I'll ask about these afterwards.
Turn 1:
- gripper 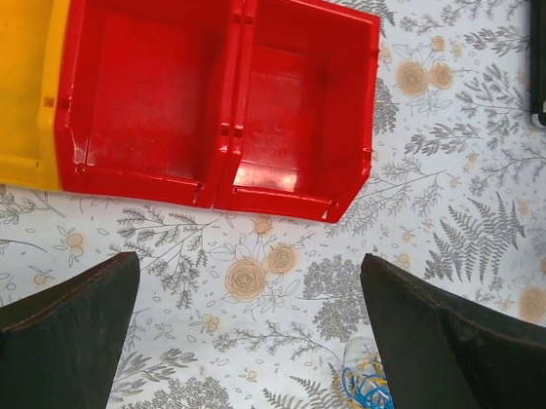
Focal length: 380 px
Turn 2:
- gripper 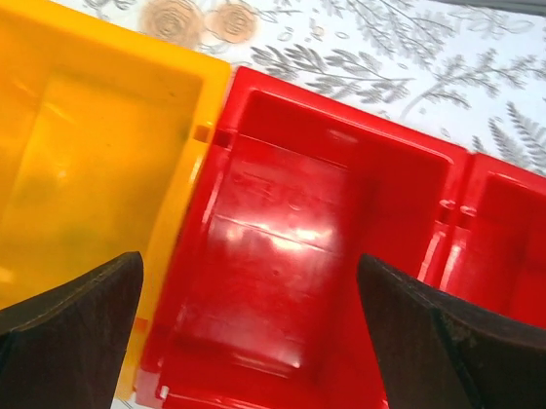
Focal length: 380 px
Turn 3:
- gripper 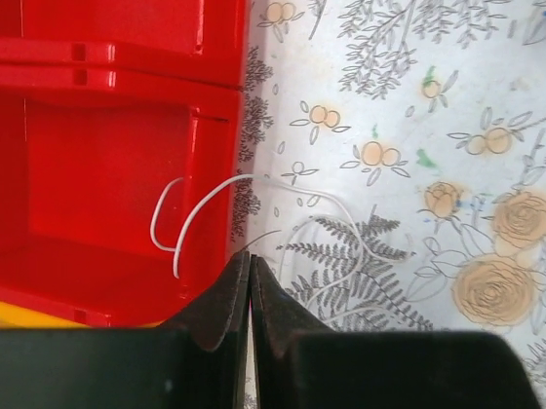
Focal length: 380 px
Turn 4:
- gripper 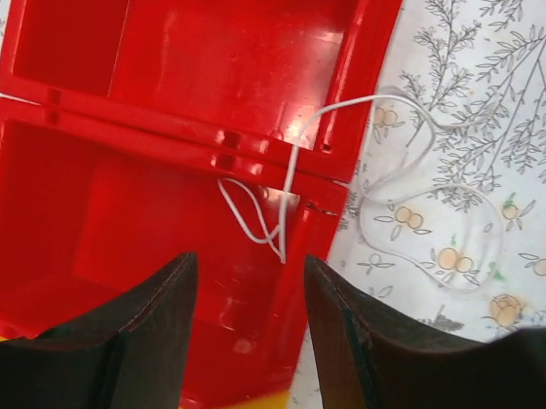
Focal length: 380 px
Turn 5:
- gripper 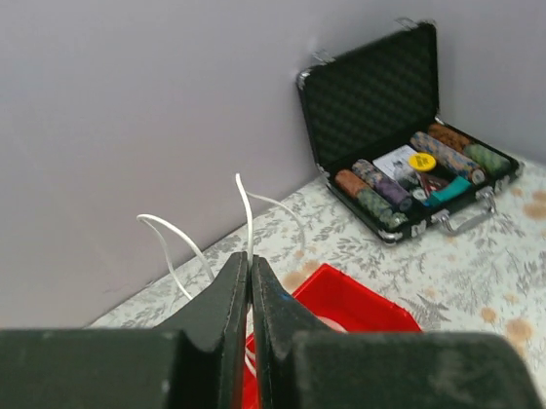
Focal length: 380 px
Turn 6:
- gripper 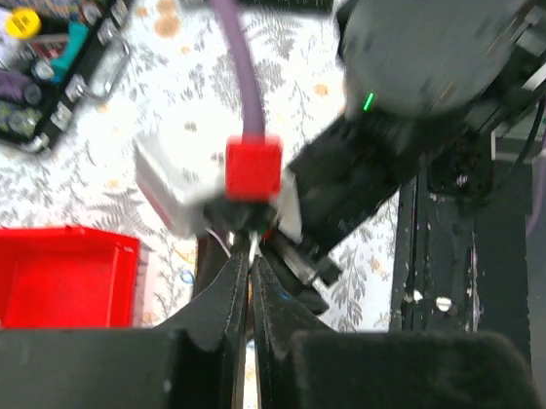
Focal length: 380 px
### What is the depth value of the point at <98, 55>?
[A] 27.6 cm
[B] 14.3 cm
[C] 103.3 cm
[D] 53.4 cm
D

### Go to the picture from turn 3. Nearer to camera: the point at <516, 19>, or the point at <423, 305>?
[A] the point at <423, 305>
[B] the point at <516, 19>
B

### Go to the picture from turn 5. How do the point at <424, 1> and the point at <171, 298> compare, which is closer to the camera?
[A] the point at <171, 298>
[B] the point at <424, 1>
A

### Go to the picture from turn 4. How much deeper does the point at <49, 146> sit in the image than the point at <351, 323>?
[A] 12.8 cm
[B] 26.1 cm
A

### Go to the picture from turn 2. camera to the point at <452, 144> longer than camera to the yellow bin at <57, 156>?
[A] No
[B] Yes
A

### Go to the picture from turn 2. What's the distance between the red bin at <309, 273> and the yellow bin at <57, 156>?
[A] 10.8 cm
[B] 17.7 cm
B

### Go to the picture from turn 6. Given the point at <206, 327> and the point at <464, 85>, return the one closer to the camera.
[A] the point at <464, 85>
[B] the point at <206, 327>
B

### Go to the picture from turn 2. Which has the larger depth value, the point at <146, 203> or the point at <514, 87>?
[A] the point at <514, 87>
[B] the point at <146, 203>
A

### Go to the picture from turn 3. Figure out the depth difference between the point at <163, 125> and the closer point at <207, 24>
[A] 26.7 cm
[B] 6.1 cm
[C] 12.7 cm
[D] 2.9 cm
B

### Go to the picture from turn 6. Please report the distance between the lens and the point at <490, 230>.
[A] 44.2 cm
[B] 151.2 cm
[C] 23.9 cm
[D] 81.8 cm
A

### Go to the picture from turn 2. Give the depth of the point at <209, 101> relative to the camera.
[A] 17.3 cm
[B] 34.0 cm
A

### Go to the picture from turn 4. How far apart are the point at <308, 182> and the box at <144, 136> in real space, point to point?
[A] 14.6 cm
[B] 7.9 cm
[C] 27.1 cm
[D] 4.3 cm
B

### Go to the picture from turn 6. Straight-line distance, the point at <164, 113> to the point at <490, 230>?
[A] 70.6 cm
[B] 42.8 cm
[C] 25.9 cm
B

